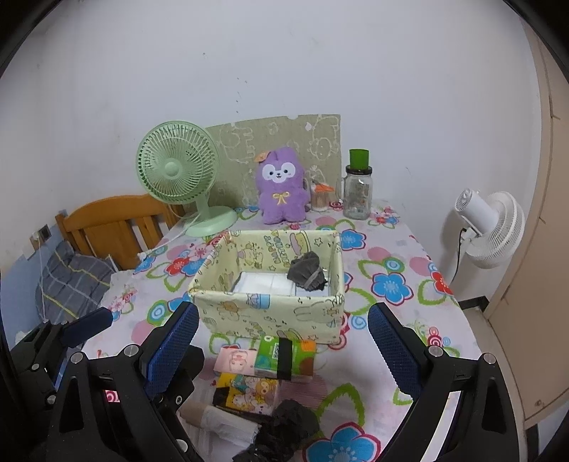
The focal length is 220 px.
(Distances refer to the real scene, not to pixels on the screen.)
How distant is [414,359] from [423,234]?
33.34 inches

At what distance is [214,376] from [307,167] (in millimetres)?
606

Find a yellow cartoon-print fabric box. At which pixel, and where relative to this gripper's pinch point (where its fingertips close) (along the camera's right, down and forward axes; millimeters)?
(270, 313), offset (-15, 46, 122)

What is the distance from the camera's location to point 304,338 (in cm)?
27.1

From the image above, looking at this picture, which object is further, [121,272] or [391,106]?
[121,272]

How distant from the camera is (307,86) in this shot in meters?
0.51

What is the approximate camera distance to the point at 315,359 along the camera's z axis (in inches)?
10.47

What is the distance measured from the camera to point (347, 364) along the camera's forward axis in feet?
0.82

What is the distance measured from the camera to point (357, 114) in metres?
0.55

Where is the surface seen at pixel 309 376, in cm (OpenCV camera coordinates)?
(3.2, 16.0, 22.7)

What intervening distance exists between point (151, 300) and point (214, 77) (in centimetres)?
63.8

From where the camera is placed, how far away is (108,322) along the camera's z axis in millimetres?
137

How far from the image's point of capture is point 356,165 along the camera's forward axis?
1.687 ft

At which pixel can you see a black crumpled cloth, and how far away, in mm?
(288, 426), 166 mm

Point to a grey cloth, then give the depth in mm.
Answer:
[306, 270], 345 mm

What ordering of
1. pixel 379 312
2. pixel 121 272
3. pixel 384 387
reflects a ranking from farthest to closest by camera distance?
1. pixel 121 272
2. pixel 384 387
3. pixel 379 312

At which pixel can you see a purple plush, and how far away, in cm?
[283,185], 57.0 cm

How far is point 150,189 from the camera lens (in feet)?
1.58

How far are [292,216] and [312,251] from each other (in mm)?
256

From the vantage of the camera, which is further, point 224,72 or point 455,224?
point 455,224

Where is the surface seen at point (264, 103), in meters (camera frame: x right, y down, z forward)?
(-0.054, -0.413, 0.552)
